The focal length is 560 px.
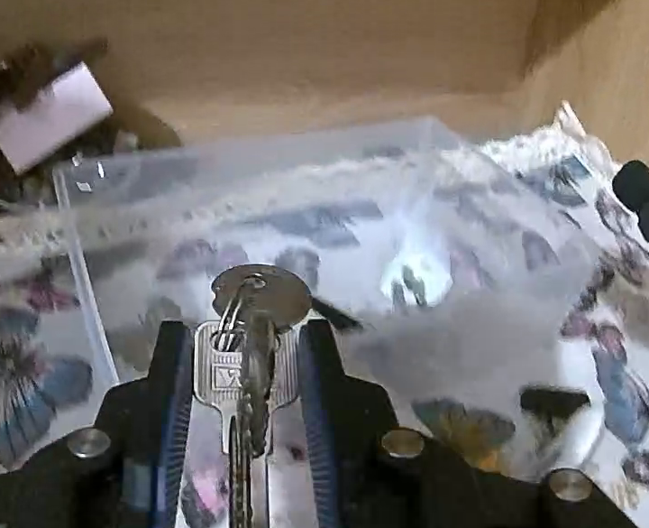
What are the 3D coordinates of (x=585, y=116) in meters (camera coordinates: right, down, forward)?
(0.260, -0.135, 0.488)

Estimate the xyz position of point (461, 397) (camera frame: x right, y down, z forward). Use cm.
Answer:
(7.4, 7.2, 28.6)

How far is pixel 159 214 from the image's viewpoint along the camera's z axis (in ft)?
1.13

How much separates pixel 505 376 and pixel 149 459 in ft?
0.86

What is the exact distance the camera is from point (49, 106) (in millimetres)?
285

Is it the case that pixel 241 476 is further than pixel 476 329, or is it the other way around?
pixel 476 329

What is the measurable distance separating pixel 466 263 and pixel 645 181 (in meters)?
0.18

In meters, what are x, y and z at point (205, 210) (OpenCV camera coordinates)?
(-0.081, -0.036, 0.371)

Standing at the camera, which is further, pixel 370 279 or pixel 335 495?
pixel 370 279

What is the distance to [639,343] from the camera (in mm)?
337

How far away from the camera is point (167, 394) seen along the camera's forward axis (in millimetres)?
93

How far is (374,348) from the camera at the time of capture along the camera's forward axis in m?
0.22

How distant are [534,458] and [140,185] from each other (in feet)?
0.88

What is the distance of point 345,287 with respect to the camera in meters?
0.34

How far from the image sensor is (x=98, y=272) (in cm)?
31.4

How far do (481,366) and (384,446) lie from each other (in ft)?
0.76

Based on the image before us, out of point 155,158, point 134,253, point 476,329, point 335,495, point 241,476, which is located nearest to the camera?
point 335,495

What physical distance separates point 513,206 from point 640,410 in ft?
0.50

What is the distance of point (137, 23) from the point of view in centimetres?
34.7

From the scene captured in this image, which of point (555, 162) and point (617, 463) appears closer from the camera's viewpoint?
point (617, 463)

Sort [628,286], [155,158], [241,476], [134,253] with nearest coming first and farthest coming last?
[241,476] < [155,158] < [134,253] < [628,286]

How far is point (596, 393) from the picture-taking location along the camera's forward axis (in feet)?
0.98

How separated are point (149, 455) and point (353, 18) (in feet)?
1.38
